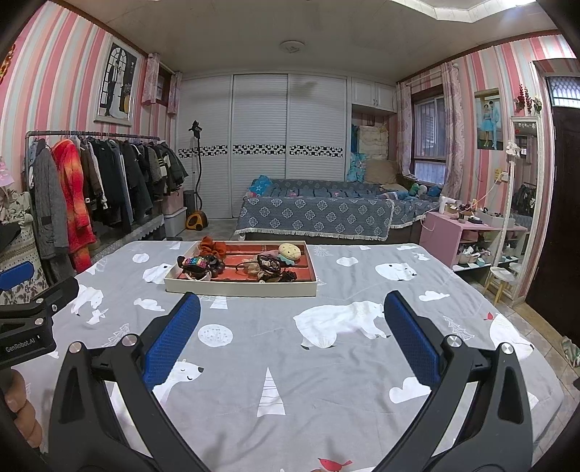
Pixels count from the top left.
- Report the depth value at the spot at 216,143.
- approximately 3.48 meters
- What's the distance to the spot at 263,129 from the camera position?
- approximately 3.47 meters
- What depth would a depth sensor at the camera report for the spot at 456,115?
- approximately 1.84 meters
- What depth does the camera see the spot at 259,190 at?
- approximately 2.90 meters
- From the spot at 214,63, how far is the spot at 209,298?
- approximately 3.91 meters
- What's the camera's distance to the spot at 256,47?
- approximately 2.41 meters
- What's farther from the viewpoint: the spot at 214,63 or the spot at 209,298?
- the spot at 214,63
